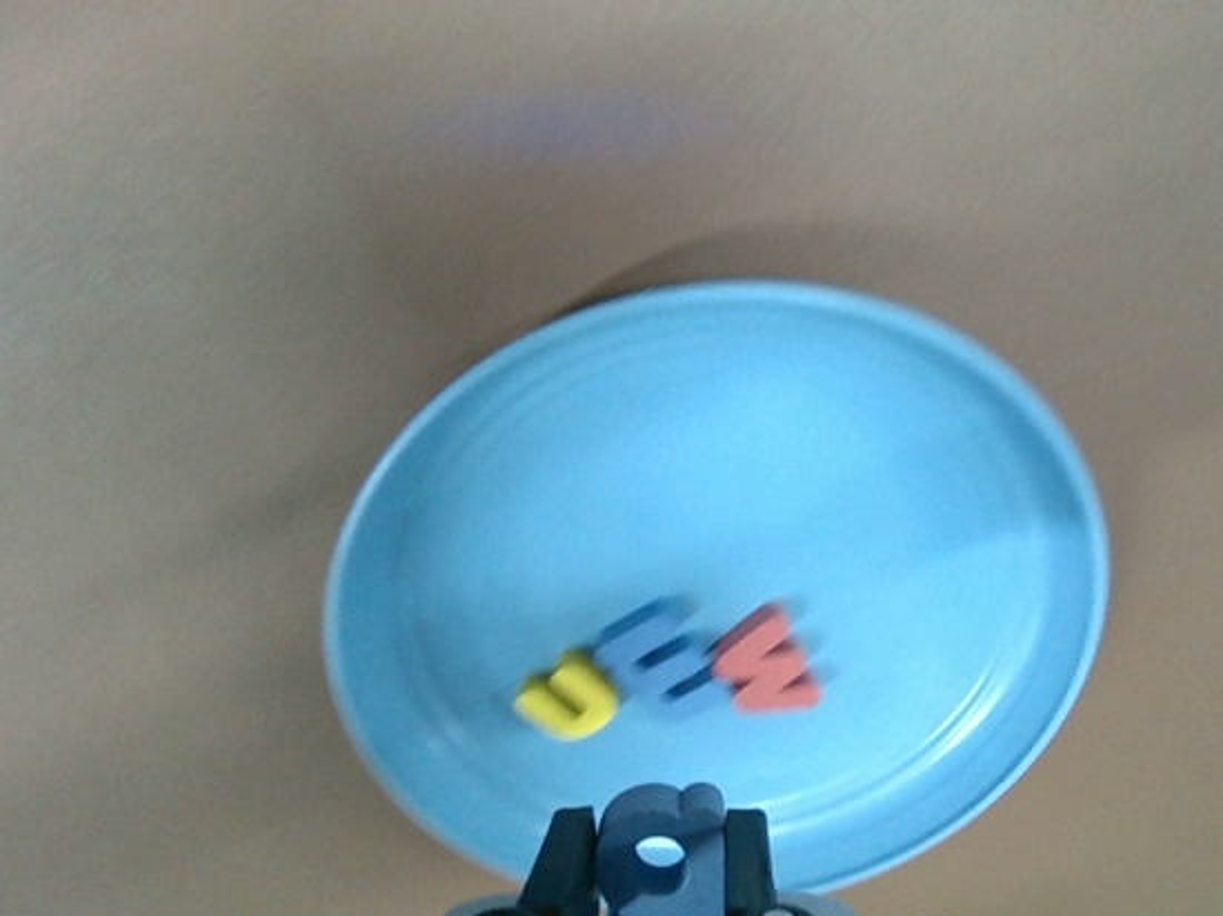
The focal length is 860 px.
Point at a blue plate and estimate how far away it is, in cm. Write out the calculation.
Location: (723, 445)
Endpoints: (331, 567), (1104, 598)
Apparent span = sqrt((1104 - 331)^2 + (598 - 567)^2) = 774 px
Actual span ≈ 18.8 cm
Distance = focal length * actual span / apparent span = 860 * 18.8 / 774 = 20.9 cm
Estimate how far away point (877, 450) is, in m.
0.214
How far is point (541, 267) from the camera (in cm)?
19.0
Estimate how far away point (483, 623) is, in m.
0.231
